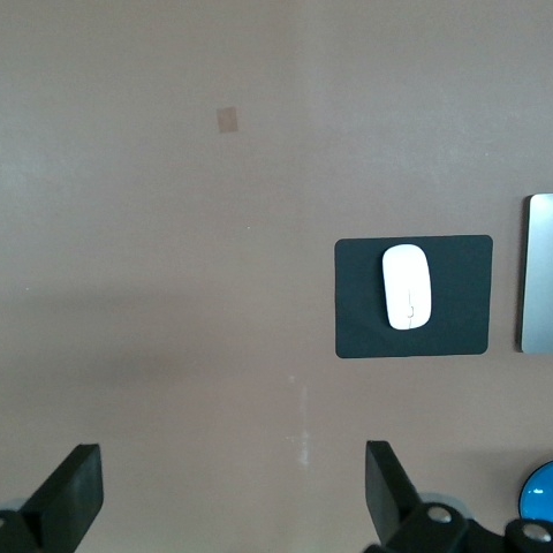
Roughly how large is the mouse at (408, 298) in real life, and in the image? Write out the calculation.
Actual size: about 11.2 cm
Edges: (402, 244), (412, 329)
Size in the image = sqrt((412 - 402)^2 + (329 - 244)^2) = 86 px
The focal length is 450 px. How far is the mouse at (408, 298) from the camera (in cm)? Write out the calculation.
Distance from the camera = focal length * actual size / size in the image = 450 * 11.2 / 86 = 58.6 cm
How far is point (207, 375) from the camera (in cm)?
61.5
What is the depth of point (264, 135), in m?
0.562
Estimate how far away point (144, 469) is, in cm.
63.9
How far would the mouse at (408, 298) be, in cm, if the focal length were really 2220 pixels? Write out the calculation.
Distance from the camera = focal length * actual size / size in the image = 2220 * 11.2 / 86 = 289.1 cm
